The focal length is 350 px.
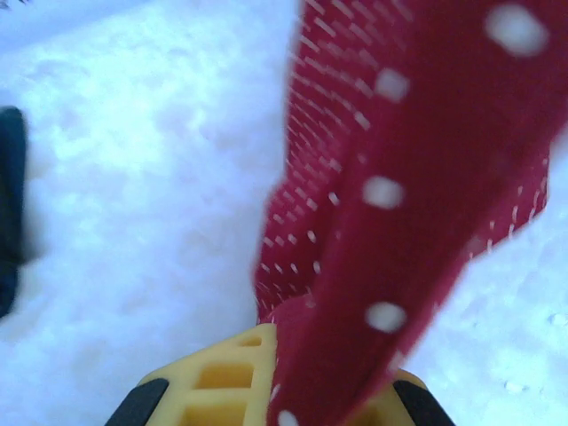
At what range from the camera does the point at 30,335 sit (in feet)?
0.802

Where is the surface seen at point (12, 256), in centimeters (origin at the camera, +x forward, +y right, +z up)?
(26.6, -20.5, -3.1)

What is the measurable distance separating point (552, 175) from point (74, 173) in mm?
388

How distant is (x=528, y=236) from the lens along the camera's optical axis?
233mm

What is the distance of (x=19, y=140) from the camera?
331mm

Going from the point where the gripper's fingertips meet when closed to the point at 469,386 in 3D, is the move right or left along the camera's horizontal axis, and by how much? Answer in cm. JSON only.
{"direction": "right", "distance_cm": 10.8}

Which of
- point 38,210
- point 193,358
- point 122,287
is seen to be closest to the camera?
point 193,358

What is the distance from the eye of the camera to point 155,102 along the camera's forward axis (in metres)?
0.343

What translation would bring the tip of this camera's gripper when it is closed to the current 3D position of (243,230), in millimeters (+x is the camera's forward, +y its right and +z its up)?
(170, -27, 23)

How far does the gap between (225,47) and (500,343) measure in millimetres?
357

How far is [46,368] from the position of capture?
232 millimetres

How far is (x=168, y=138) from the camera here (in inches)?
12.53

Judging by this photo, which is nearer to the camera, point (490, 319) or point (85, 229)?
point (490, 319)

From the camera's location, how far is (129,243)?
0.270 metres

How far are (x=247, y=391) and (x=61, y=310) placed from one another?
0.246 m

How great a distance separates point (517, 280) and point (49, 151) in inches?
15.80

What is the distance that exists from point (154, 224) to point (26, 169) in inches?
6.06

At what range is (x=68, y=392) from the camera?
0.731 ft

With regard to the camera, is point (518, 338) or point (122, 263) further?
point (122, 263)

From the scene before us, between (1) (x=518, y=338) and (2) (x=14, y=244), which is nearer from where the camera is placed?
(1) (x=518, y=338)

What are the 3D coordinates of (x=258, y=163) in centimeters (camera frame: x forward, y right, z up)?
(29.1, -1.6, 4.3)

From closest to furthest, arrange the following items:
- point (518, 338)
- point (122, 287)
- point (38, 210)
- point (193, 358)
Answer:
point (193, 358) → point (518, 338) → point (122, 287) → point (38, 210)

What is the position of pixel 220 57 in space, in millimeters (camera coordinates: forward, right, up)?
(364, -60, 166)

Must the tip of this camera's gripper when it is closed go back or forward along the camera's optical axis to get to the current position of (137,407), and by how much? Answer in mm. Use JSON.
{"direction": "back", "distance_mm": 38}

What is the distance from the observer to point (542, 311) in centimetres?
21.0

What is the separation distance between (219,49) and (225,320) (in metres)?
0.285

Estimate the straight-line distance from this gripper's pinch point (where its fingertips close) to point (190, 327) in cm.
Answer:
15.7
